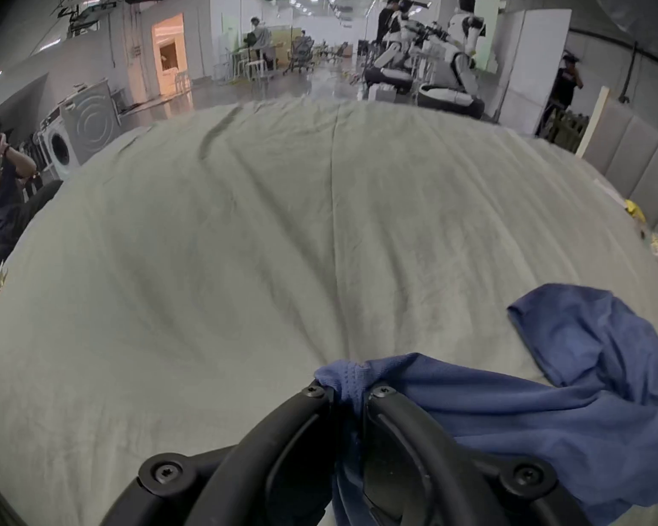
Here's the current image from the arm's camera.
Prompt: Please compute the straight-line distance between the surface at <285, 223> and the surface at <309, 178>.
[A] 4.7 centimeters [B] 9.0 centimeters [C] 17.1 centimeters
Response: [B]

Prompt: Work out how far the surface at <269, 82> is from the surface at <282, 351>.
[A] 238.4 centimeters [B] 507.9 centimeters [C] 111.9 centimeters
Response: [B]

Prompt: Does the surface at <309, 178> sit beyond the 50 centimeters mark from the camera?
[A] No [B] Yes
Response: [A]

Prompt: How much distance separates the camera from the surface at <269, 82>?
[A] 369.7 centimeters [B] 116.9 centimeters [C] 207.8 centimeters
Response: [A]

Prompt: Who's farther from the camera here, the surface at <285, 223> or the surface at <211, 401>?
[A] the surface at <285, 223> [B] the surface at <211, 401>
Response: [A]

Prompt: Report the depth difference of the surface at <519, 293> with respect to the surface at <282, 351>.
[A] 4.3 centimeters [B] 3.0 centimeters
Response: [B]

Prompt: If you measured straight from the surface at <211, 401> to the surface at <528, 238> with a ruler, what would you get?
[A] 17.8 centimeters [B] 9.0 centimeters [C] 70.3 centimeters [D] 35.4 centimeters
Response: [D]

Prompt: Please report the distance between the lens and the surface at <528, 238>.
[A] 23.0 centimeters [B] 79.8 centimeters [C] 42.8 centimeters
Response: [A]

